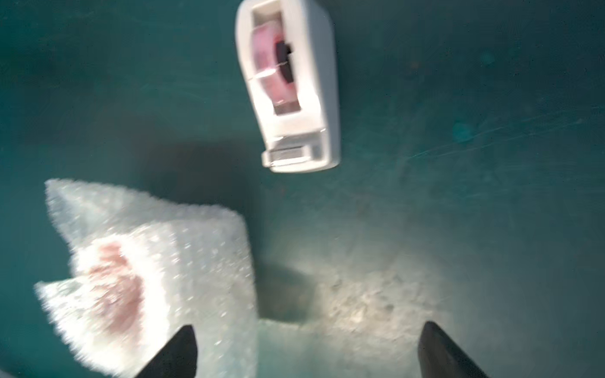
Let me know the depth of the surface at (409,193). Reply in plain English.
Estimated at 21.4 centimetres.
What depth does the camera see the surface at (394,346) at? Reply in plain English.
Roughly 22.6 centimetres.
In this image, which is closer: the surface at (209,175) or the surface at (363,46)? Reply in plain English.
It looks like the surface at (363,46) is nearer.
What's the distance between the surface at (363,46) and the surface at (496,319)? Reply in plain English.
Somewhere around 20.3 centimetres.
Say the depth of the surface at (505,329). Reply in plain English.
I'd estimate 19.8 centimetres.
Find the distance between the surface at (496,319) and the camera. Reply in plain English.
Around 20.0 centimetres.
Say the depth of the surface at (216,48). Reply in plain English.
Maybe 26.5 centimetres.
